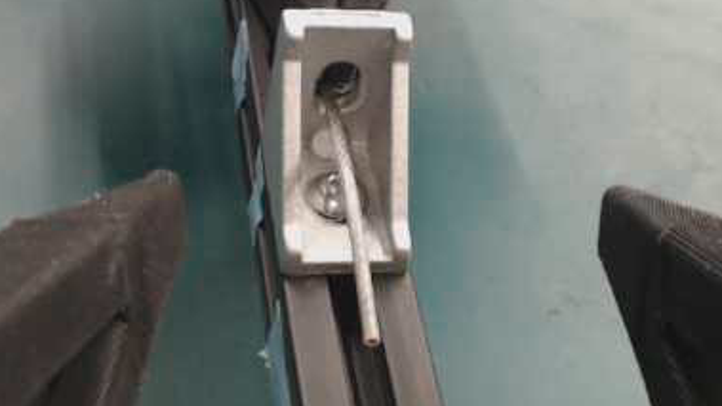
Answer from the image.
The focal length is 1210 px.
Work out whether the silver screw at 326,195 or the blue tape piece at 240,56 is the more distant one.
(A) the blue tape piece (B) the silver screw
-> A
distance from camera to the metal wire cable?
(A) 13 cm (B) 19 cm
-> B
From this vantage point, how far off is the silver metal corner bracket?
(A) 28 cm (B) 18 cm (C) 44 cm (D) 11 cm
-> B
